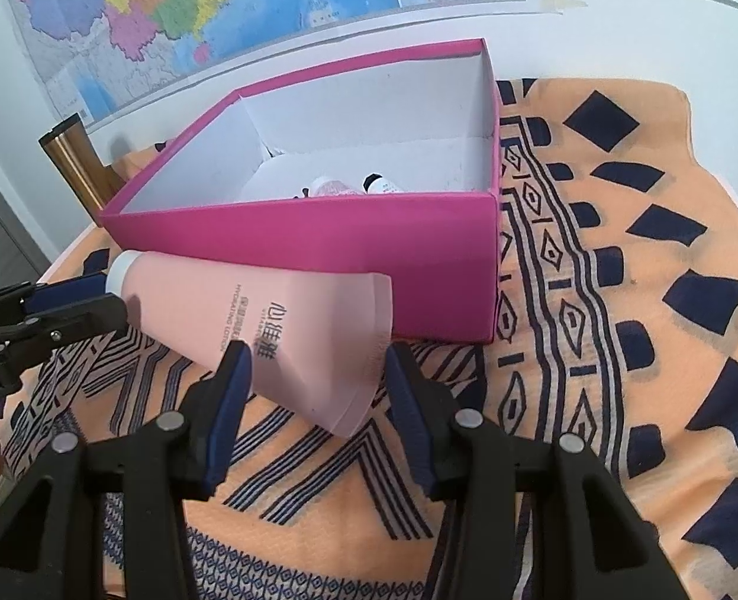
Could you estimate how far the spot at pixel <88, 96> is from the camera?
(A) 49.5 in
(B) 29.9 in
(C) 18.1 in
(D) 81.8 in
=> C
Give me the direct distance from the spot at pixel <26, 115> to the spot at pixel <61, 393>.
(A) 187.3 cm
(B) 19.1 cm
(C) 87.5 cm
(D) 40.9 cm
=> C
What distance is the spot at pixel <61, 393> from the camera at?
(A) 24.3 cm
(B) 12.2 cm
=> A
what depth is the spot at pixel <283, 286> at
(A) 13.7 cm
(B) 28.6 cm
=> A
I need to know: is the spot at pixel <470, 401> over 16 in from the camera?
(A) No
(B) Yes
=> A
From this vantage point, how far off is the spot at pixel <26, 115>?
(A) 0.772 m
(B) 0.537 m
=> B
